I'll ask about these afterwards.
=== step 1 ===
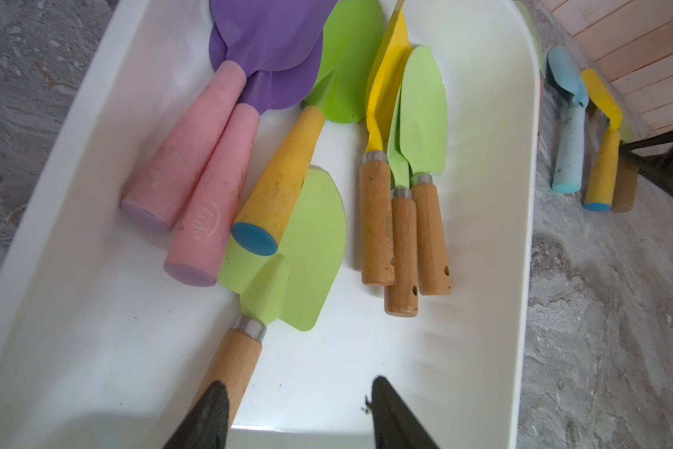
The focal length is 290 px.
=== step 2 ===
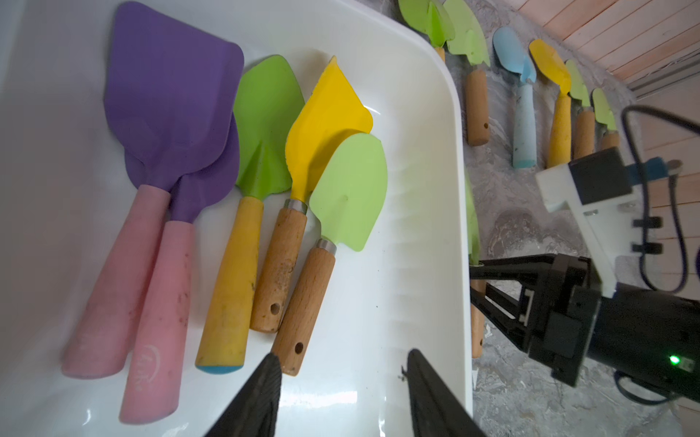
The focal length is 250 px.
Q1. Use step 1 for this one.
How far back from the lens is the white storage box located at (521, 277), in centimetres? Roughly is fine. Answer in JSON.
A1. {"result_cm": 18}

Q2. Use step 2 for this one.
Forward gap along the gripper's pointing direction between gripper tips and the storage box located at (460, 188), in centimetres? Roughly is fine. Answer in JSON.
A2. {"result_cm": 11}

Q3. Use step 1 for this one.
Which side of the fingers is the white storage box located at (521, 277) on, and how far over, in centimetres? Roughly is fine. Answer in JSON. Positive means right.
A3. {"right_cm": 14}

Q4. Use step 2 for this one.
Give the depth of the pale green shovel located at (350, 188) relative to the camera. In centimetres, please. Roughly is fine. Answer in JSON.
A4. {"result_cm": 20}

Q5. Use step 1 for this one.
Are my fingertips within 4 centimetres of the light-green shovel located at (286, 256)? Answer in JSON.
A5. {"result": false}

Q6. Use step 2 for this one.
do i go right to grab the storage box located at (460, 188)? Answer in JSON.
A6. {"result": true}

